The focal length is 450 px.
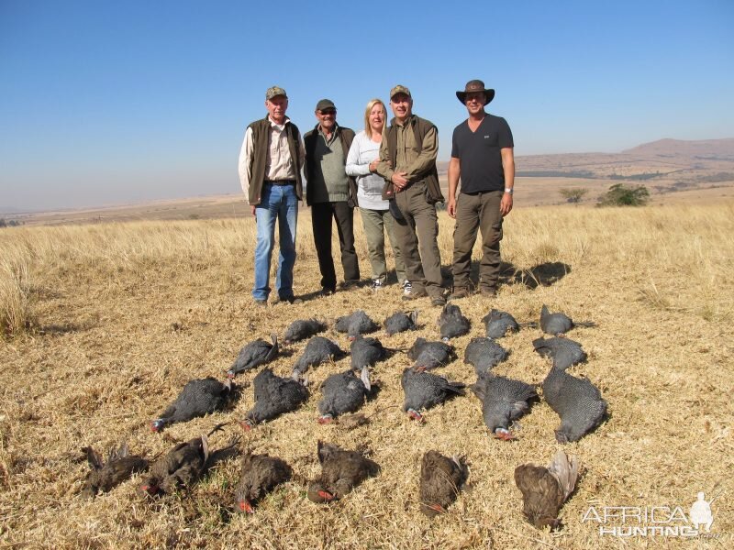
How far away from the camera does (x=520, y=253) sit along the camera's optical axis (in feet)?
27.7

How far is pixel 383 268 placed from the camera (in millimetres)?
6742

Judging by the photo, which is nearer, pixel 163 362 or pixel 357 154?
pixel 163 362

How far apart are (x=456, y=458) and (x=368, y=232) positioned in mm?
4206

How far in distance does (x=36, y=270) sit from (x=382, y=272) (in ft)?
20.7

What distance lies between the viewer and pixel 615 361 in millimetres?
3836

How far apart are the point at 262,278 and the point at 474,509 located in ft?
14.7

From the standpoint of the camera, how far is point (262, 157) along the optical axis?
19.3 ft

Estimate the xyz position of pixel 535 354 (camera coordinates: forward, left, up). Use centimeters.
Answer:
(421, -156, -74)

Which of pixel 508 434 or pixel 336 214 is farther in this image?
pixel 336 214

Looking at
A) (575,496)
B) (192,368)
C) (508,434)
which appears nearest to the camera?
(575,496)

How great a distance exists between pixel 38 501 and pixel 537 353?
387 centimetres

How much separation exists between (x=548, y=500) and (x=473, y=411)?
107cm

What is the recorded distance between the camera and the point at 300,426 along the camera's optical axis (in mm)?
3281

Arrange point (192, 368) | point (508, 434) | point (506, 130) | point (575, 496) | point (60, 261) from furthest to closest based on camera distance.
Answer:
point (60, 261)
point (506, 130)
point (192, 368)
point (508, 434)
point (575, 496)

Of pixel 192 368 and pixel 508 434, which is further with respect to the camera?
pixel 192 368

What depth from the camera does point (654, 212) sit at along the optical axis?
12266mm

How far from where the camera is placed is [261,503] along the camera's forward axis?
250cm

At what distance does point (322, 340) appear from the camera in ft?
14.4

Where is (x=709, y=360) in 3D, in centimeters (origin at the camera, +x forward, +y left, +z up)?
(367, -278, -69)

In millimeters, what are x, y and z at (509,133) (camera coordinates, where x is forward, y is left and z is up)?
(5477, -1724, 1713)

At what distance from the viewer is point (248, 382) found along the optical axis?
4.12 m

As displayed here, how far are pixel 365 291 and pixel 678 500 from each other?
4.80 m
